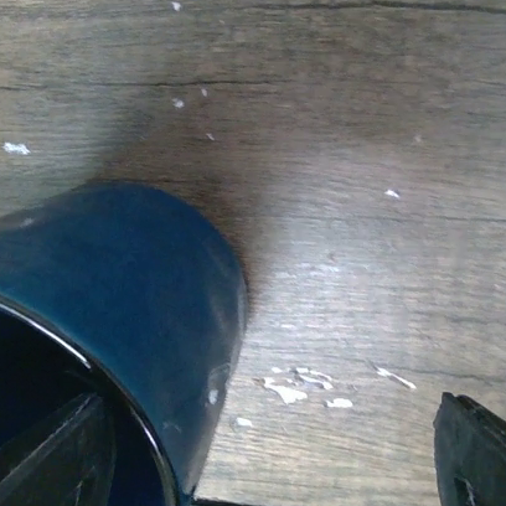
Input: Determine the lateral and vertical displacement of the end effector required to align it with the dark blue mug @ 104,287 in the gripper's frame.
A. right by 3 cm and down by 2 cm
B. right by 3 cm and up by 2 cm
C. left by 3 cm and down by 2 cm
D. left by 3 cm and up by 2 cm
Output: D
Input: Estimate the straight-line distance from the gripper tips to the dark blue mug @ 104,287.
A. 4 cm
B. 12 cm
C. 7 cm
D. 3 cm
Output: A
